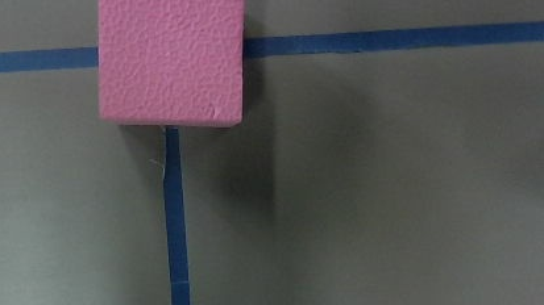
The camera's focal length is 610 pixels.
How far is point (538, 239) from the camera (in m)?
0.321
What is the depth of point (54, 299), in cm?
32.1
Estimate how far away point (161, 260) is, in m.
0.319
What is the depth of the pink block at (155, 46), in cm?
24.3
